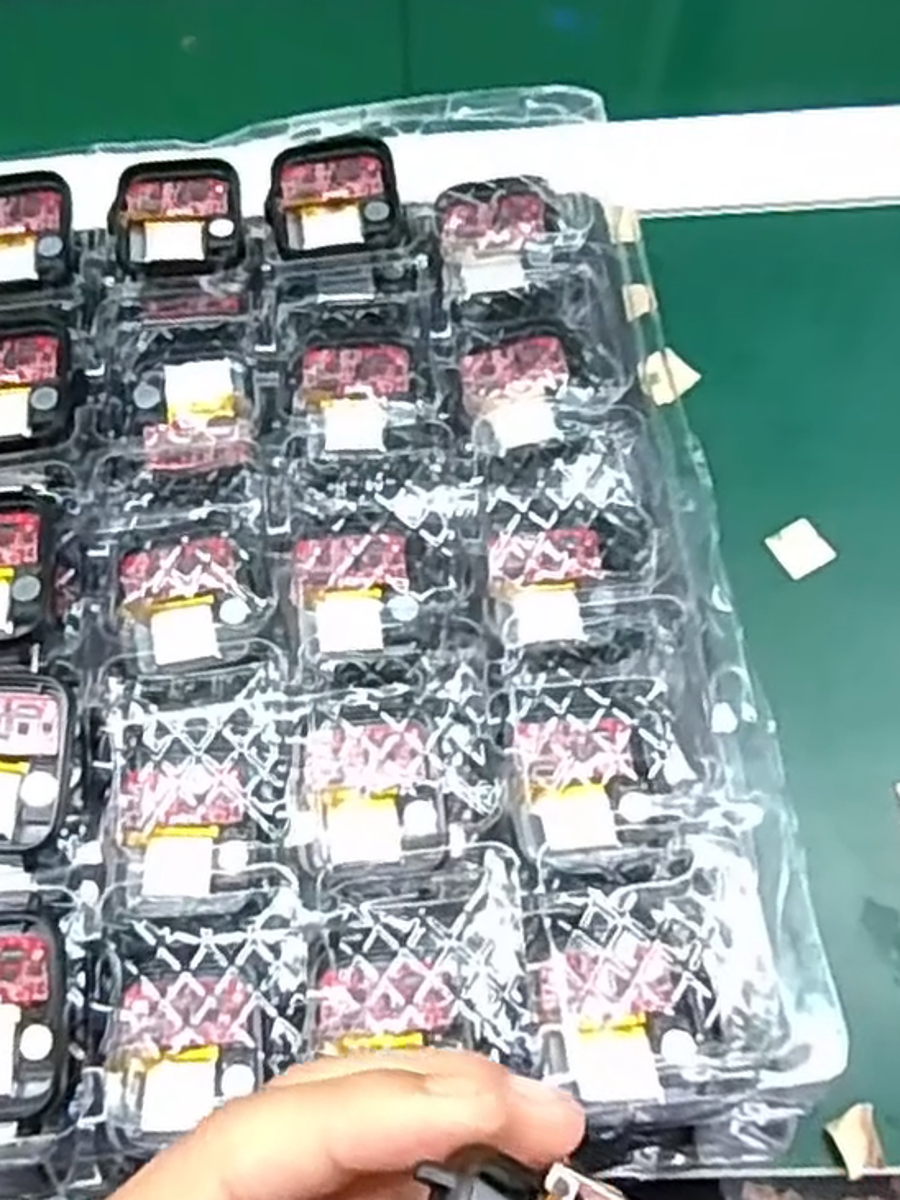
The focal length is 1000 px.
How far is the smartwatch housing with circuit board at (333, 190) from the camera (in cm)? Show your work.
Edge pixels: (268, 200), (398, 200)
True span ≈ 3.9 cm
Span in the image = 398 − 268 = 130 px
Depth = focal length × true span / span in the image = 1000 × 3.9 / 130 = 30.0 cm
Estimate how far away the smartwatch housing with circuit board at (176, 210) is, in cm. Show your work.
Edge pixels: (109, 218), (241, 218)
True span ≈ 4.0 cm
Span in the image = 241 − 109 = 132 px
Depth = focal length × true span / span in the image = 1000 × 4.0 / 132 = 30.3 cm
